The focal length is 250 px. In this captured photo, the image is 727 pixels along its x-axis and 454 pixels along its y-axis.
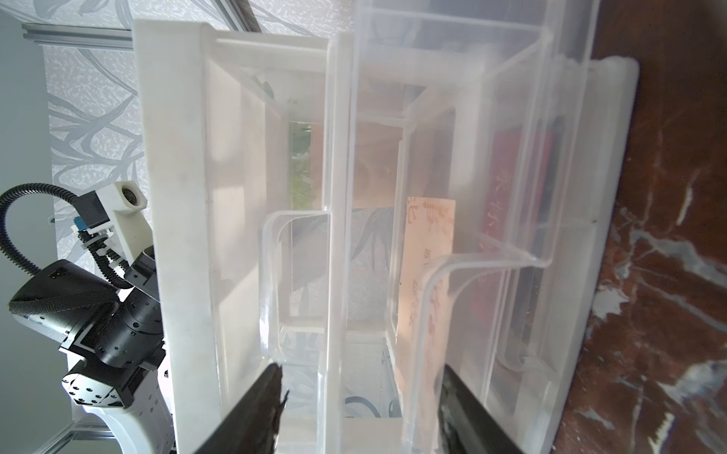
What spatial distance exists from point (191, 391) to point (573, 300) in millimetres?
218

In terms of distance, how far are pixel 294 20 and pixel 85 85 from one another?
58.9 centimetres

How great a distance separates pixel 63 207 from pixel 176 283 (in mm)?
911

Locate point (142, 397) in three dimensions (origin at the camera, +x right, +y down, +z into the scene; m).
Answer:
(-0.272, 0.201, 0.325)

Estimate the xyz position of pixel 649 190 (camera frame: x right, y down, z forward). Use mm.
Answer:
(130, -16, 112)

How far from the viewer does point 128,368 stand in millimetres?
298

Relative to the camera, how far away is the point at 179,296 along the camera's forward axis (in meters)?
0.132

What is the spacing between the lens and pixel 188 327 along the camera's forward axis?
0.136m

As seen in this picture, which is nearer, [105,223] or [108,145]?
[105,223]

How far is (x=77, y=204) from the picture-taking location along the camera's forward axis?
25.1cm

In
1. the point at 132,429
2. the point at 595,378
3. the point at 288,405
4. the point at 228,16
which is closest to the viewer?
the point at 595,378

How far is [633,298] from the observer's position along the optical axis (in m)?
0.117

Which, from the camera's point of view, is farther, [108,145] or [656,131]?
[108,145]

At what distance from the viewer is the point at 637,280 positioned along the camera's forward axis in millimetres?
116

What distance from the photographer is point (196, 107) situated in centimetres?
11.9

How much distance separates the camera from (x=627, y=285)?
12.0 centimetres

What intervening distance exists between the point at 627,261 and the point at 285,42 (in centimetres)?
18.8
